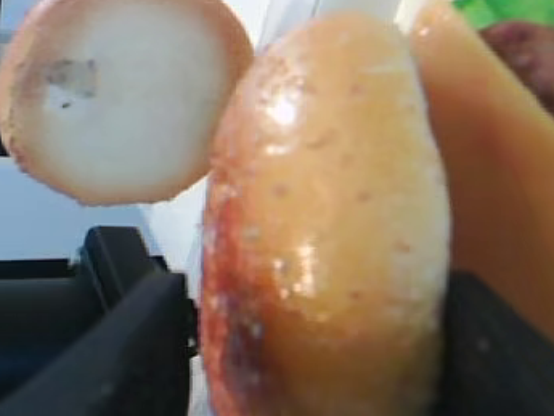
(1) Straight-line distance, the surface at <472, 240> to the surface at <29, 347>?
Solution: around 33.4 centimetres
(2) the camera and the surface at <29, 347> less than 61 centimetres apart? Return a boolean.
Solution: true
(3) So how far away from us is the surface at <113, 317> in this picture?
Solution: around 10.3 centimetres
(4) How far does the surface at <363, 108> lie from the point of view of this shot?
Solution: around 10.6 centimetres
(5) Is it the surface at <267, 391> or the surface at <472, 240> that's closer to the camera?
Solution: the surface at <267, 391>
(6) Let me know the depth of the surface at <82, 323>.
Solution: around 44.0 centimetres
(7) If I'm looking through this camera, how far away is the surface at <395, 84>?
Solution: around 10.9 centimetres
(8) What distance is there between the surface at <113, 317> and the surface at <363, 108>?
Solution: around 4.3 centimetres
